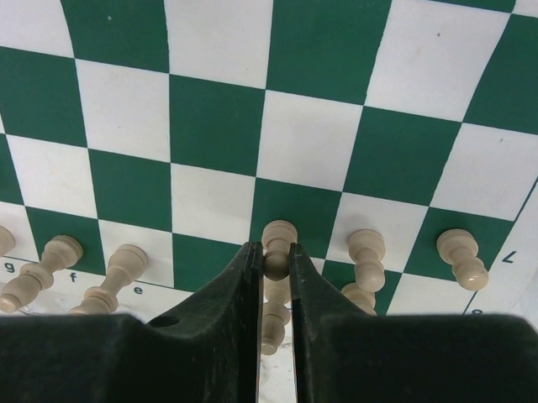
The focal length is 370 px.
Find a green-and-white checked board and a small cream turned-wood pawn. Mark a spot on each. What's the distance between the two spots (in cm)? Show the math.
Green-and-white checked board: at (175, 122), depth ~ 14.5 cm
Small cream turned-wood pawn: at (456, 245), depth ~ 15.1 cm
Gap in the image plane ~ 12.6 cm
Depth gap = 15.1 - 14.5 = 0.6 cm
Straight-line distance = sqrt(gap in the image plane**2 + depth gap**2) = sqrt(12.6**2 + 0.6**2) = 12.6 cm
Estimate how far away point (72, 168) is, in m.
0.162
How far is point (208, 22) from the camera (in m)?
0.126
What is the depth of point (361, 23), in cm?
12.1
